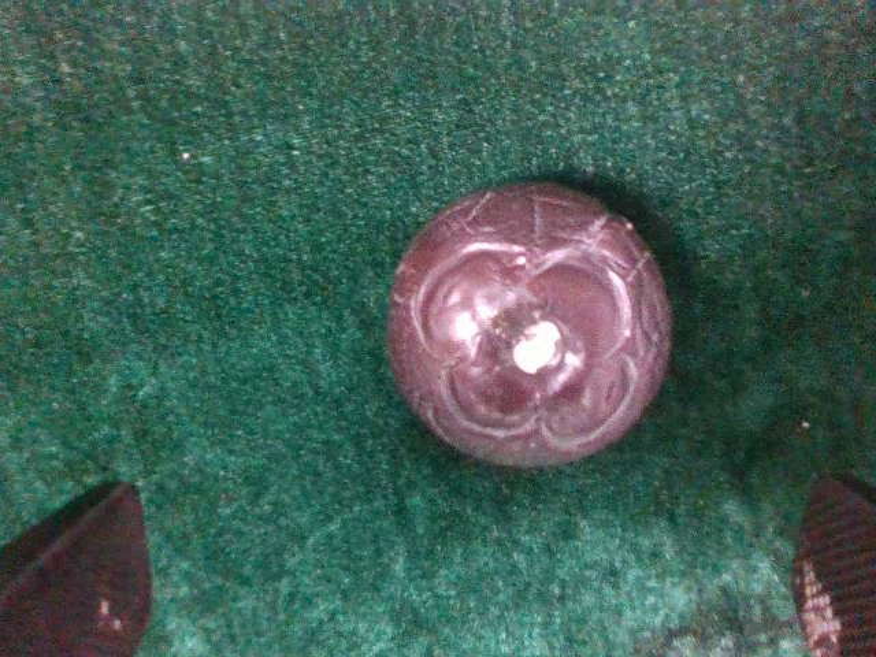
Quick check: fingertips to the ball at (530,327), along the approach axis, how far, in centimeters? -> That'd be 3.8 centimeters.
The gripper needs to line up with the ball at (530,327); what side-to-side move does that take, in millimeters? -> About 12 millimeters to the right, I think.
